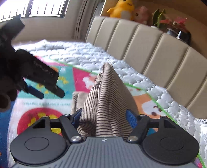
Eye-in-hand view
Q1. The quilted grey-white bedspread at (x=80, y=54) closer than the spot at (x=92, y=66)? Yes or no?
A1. no

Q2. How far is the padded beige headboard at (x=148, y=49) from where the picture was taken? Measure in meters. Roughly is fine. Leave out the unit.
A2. 0.54

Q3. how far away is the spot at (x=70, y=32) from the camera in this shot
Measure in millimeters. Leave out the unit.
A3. 1453

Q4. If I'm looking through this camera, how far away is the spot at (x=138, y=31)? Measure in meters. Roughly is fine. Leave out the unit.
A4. 0.56

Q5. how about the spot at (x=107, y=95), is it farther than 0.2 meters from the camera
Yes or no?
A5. no

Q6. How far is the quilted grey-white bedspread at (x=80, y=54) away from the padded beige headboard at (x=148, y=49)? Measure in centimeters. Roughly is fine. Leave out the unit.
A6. 44

